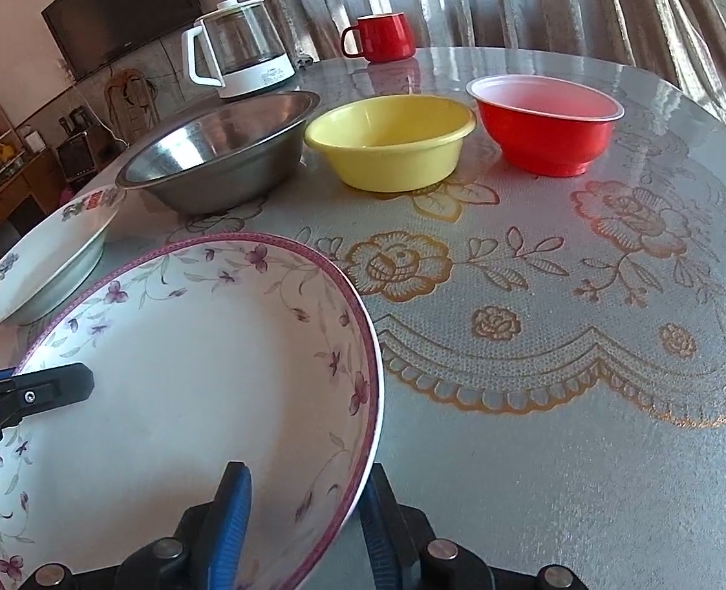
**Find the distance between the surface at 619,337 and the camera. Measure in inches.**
6 in.

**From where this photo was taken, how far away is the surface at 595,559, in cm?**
9 cm.

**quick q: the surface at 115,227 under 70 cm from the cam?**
Yes.

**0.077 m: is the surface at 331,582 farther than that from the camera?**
Yes.

